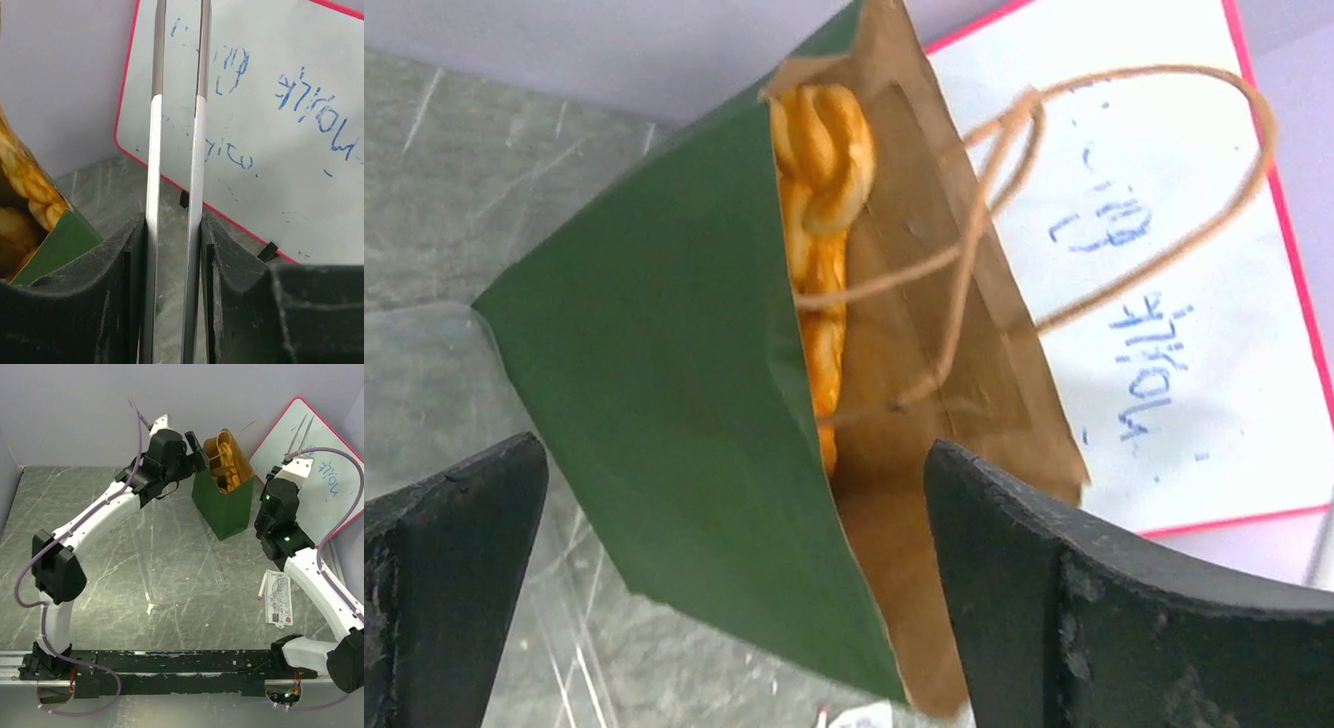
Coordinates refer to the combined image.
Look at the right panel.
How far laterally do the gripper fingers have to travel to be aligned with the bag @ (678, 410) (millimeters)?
left by 25 mm
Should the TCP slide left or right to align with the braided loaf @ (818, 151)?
right
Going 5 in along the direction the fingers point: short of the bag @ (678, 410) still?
no
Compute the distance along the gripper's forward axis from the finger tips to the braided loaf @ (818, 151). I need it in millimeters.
167 mm
